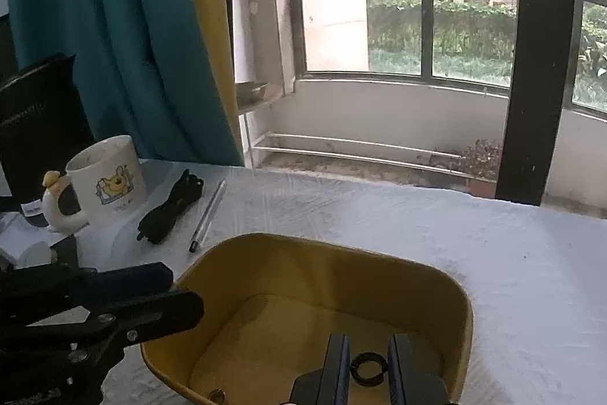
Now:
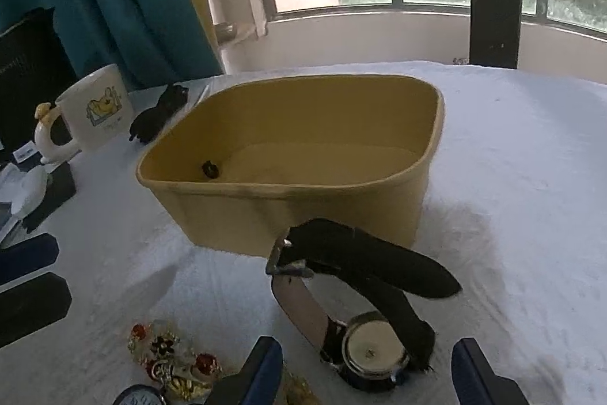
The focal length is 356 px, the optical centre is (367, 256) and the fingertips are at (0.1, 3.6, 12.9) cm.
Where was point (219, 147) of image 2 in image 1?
[229, 296]
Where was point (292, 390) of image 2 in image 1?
out of view
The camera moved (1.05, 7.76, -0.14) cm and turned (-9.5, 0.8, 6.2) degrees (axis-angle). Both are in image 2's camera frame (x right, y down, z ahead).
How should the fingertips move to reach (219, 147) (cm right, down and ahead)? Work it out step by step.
In image 1: (229, 296)
Lens distortion: too large to triangulate
Depth ~ 23.0 cm
Right of the camera ~ -10.6 cm
Down from the camera ~ -7.8 cm
From the fingertips = (right, down, depth) - fingertips = (-10.6, -7.8, 23.0) - (0.1, 3.6, 12.9) = (-10.7, -11.4, 10.1) cm
Would closing now pinch that exact spot? no
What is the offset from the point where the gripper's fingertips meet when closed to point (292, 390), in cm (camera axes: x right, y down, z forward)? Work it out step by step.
In image 1: out of view, so can't triangulate
Depth ~ 13.1 cm
Right of the camera ~ -3.0 cm
Down from the camera ~ 5.3 cm
From the fingertips = (right, down, depth) - fingertips = (-3.0, 5.3, 13.1) - (0.1, 3.6, 12.9) = (-3.1, 1.7, 0.2) cm
Would closing now pinch that exact spot? maybe
